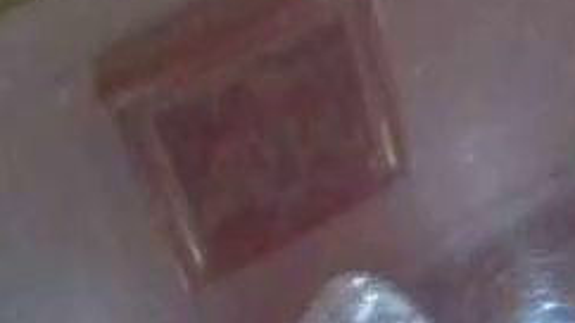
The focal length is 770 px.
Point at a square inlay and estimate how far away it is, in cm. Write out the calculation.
Pixel: (250, 96)
Edges: (146, 172), (383, 45)
Span in pixels = √((383 − 146)² + (172 − 45)²) = 269 px
Actual span ≈ 15.8 cm
Depth = focal length × actual span ÷ span in pixels = 770 × 15.8 ÷ 269 = 45.2 cm
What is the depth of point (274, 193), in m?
0.435
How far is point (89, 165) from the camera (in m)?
0.489
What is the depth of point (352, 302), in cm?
29.5
